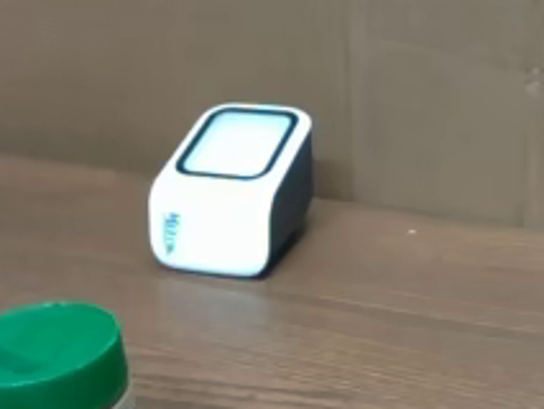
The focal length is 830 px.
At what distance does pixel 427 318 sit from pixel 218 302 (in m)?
0.139

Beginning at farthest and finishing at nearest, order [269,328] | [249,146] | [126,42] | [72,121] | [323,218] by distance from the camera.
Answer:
[72,121] → [126,42] → [323,218] → [249,146] → [269,328]

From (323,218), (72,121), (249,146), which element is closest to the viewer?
(249,146)

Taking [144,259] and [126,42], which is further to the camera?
[126,42]

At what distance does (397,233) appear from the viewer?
0.638m

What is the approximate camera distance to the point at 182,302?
1.827ft

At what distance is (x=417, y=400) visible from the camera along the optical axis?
16.96 inches

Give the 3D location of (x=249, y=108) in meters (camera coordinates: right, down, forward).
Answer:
(-0.014, -0.072, 0.646)

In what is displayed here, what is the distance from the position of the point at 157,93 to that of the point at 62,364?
1.572 ft

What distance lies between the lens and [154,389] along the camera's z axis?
0.465 m

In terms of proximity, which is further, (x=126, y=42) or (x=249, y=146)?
(x=126, y=42)

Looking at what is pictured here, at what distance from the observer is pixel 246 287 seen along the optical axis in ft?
1.880

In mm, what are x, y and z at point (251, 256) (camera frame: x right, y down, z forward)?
(-11, 36, 573)

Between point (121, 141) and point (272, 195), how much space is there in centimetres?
30.9

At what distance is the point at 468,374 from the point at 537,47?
0.859 ft

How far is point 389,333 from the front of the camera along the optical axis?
497mm

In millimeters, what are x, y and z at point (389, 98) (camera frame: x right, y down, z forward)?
(95, -84, 660)

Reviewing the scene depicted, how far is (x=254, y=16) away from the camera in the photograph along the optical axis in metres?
0.702

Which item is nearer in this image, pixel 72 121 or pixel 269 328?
pixel 269 328

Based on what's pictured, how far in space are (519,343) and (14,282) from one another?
0.346 meters

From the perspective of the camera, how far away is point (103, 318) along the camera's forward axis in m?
0.368

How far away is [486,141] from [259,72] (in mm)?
206

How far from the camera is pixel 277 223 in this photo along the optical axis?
58.5cm
